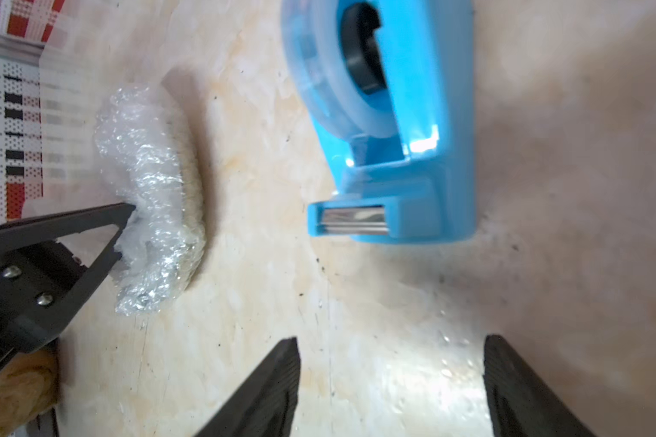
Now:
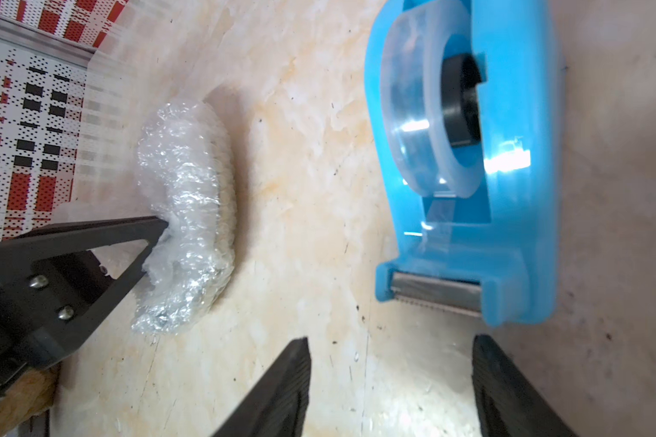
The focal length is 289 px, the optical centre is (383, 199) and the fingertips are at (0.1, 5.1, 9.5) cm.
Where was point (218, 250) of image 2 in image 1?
[186, 226]
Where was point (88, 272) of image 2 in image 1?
[62, 263]
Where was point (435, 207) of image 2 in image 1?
[359, 151]
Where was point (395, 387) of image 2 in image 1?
[353, 323]
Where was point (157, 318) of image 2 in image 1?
[139, 298]
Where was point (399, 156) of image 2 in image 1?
[314, 105]
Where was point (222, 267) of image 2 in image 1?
[193, 242]
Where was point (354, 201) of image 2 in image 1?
[306, 164]
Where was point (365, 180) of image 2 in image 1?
[314, 142]
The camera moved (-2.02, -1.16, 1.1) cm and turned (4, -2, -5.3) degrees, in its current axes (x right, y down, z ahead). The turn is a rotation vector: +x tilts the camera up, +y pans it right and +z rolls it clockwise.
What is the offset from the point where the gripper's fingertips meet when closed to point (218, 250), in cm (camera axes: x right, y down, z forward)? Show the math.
In image 1: (186, 226)
Lens distortion: small, but non-square pixels can throw off triangulation
Depth by eye ≈ 18.2 cm
Right of the camera ≈ -10.5 cm
Down from the camera ≈ 3.0 cm
From the fingertips = (right, down, depth) − fingertips = (-10.5, 3.0, 18.2) − (0.1, 5.1, 9.5) = (-10.6, -2.1, 8.7) cm
Between the fingers? no
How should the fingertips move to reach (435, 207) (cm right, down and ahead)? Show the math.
In image 1: (359, 151)
Lens distortion: small
Corrected for the turn = (359, 151) rotated by (-4, 2, 5.3) degrees = (373, 170)
Shift in x = 373 − 435 = -62 px
Pixels from centre = 373 − 383 = -10 px
Depth = (focal length × move right − pixels from centre × move ahead) ÷ shift = (289 × (-2.02) − (-10) × 1.1) ÷ (-62) = (-583.78 − (-11)) ÷ (-62) = -572.78 ÷ (-62) = 9.2 cm
Right of the camera = (x − centre x) × depth ÷ focal length = (435 − 383) × 9.2 ÷ 289 = 1.7 cm
Down from the camera = (y − centre y) × depth ÷ focal length = (207 − 199) × 9.2 ÷ 289 = 0.3 cm
From the fingertips = (right, down, depth) − fingertips = (1.7, 0.3, 9.2) − (0.1, 5.1, 9.5) = (1.6, -4.8, -0.3) cm
Between the fingers? no
